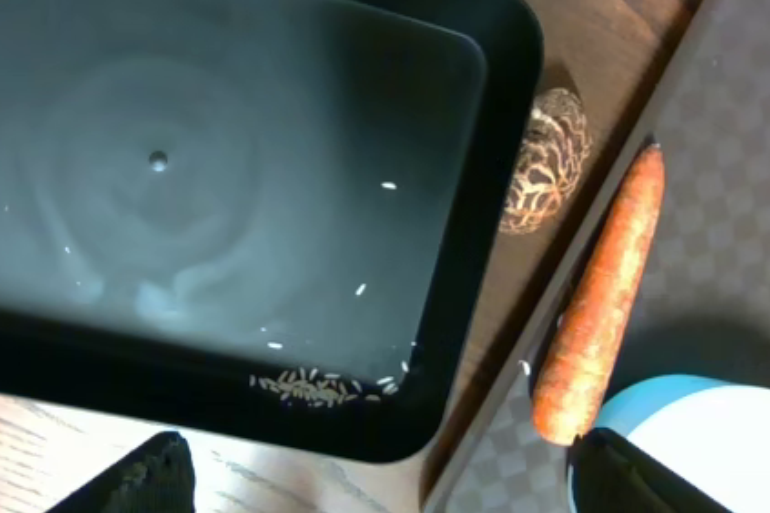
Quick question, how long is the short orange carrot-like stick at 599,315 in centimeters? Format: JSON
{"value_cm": 14.1}
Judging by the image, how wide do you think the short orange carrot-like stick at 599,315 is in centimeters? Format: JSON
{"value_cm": 2.4}
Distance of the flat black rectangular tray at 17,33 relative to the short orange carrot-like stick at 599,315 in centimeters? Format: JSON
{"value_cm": 26.4}
